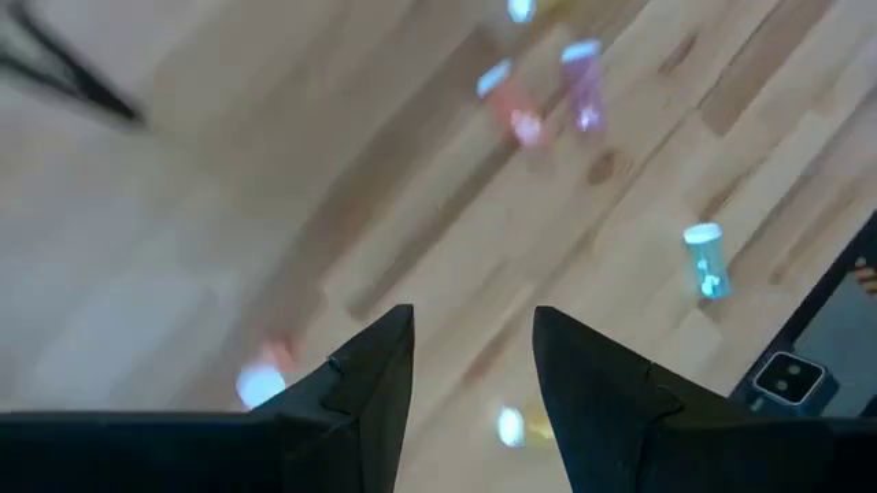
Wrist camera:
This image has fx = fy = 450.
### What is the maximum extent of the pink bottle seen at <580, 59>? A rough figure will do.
7 cm

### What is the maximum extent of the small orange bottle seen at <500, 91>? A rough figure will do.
7 cm

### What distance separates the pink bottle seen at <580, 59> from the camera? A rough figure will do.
35 cm

